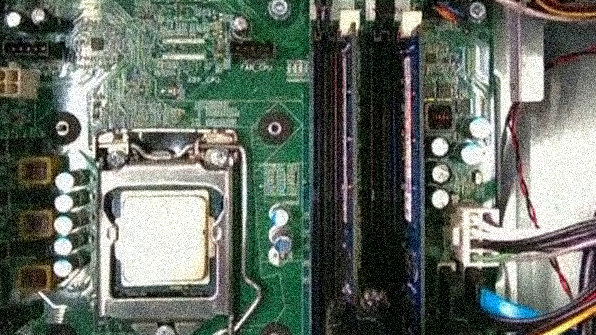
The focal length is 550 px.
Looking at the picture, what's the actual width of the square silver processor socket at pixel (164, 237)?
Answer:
31 millimetres
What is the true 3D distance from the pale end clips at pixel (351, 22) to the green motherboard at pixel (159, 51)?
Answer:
71 millimetres
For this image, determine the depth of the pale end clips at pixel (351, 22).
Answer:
177 millimetres
